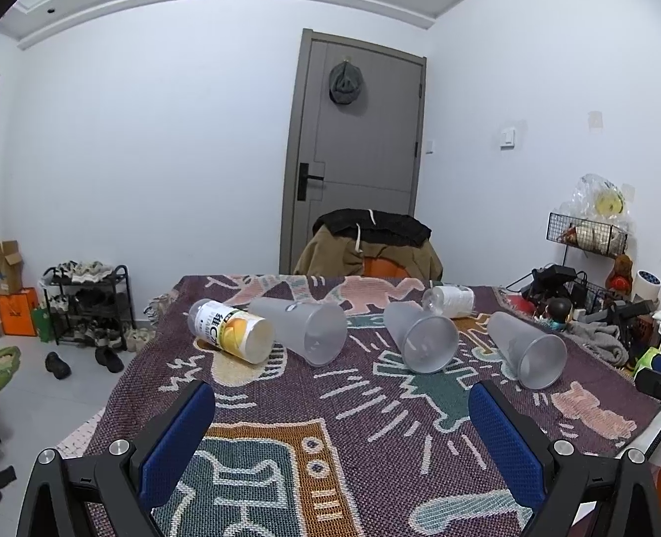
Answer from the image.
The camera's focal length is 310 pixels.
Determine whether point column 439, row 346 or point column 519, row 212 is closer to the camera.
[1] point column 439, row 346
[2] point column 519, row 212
1
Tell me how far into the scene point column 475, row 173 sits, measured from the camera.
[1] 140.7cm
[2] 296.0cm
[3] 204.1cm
1
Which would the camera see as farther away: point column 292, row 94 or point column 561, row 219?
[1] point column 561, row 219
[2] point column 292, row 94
2
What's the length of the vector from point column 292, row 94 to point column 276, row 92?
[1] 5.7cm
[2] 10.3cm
2
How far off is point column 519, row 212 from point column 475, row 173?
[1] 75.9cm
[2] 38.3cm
2
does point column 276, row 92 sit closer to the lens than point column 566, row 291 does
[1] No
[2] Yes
1
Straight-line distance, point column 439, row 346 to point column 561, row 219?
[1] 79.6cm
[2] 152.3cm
1
